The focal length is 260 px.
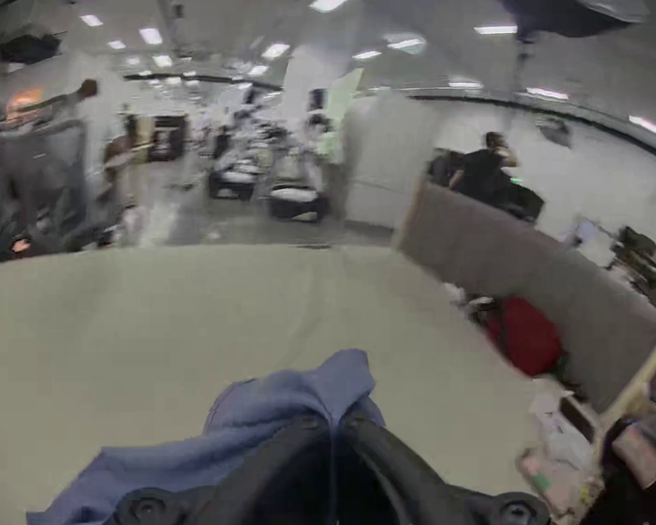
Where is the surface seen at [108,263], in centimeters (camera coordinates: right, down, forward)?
(-65.8, -1.8, 60.9)

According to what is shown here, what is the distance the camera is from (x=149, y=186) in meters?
3.579

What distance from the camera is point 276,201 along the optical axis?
2833mm

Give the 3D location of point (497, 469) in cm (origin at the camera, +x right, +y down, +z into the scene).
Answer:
(30.8, 36.0, 30.0)

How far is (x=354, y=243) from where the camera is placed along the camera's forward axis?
274.6 cm

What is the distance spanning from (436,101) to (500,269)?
827.9 centimetres

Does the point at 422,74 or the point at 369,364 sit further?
the point at 422,74

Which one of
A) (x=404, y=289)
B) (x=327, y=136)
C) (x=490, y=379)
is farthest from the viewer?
(x=327, y=136)

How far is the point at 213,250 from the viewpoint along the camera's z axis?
0.833 metres

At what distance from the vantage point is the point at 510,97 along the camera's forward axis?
14.671 ft

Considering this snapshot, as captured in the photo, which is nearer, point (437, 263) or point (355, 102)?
point (437, 263)

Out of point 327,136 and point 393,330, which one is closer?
point 393,330

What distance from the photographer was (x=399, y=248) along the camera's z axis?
1.205 metres

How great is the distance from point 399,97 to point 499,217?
2.640 meters

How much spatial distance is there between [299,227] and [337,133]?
5.283 feet

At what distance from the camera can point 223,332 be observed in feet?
1.630

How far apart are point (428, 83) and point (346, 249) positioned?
27.483 ft

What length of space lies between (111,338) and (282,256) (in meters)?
0.606

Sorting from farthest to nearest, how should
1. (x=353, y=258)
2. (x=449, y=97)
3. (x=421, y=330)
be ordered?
(x=449, y=97) > (x=353, y=258) > (x=421, y=330)

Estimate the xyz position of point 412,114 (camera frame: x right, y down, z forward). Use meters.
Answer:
(1.020, -1.853, 2.824)

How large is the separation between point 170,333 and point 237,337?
0.460 feet

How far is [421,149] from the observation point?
3.076 meters

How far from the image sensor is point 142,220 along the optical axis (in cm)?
228.7
